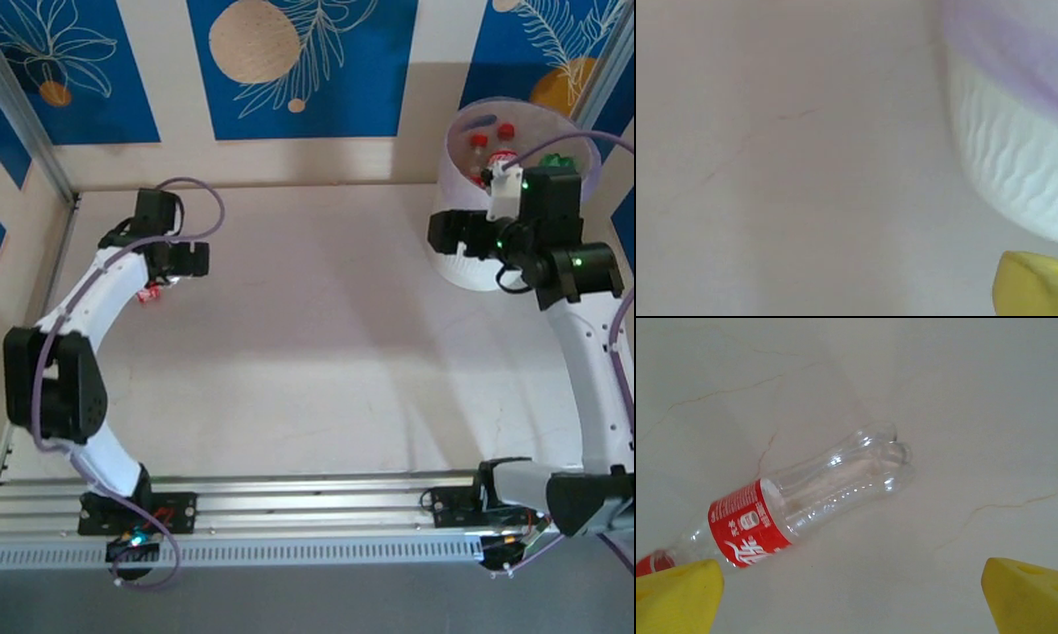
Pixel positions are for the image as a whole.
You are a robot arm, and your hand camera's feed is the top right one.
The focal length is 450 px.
[INFO] forward gripper travel left to the bin located at (1041, 158) (meters): 0.140
[INFO] the bin located at (1041, 158) sideways distance from gripper (meters; count right as positive): 0.137
